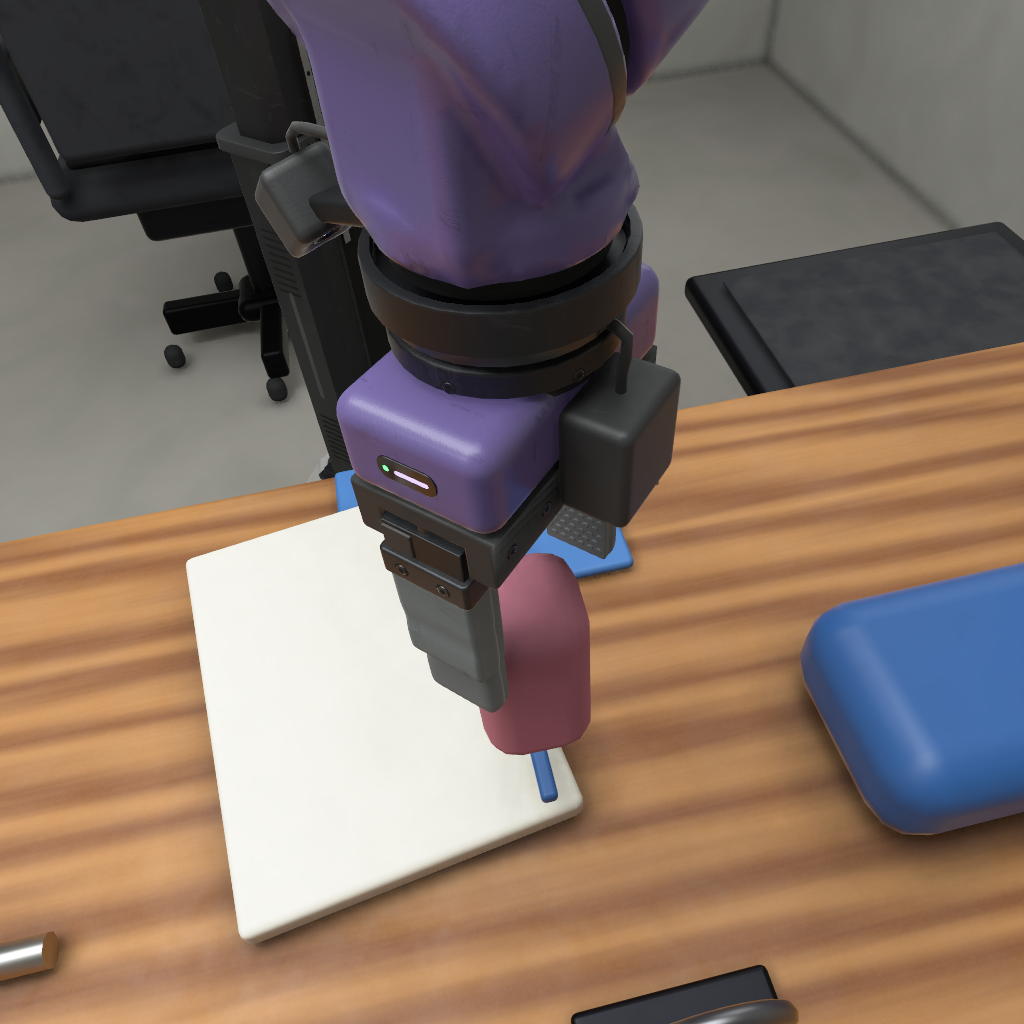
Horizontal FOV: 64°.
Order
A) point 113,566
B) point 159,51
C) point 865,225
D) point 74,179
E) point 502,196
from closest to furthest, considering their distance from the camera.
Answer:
point 502,196 → point 113,566 → point 159,51 → point 74,179 → point 865,225

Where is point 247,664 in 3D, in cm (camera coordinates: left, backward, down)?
(18.1, -55.9, 10.4)

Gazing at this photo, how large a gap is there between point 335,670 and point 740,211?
2185 millimetres

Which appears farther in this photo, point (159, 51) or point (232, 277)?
point (232, 277)

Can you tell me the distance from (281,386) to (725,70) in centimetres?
216.7

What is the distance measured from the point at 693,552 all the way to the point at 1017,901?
294 mm

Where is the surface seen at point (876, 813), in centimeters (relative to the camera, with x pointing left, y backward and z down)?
(-21.3, -47.7, 17.6)

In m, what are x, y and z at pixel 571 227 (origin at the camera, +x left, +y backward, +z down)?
(-0.012, -0.171, -0.060)

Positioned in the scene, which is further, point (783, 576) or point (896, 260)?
point (896, 260)

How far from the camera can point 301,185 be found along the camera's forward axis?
0.244 m

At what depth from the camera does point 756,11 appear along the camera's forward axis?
113.67 inches

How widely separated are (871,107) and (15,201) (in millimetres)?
2722

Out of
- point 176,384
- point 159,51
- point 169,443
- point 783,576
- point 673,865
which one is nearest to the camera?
point 673,865

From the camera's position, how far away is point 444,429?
0.195 metres

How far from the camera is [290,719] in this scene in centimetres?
53.2

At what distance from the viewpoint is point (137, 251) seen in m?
2.414

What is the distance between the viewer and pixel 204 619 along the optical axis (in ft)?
1.913

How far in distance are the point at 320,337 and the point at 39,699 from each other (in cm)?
66.2

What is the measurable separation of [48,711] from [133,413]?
1.513 metres

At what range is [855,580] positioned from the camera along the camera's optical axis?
1.998 feet

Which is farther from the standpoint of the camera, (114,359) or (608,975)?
(114,359)

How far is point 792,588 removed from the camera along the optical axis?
608mm

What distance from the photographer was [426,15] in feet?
0.403
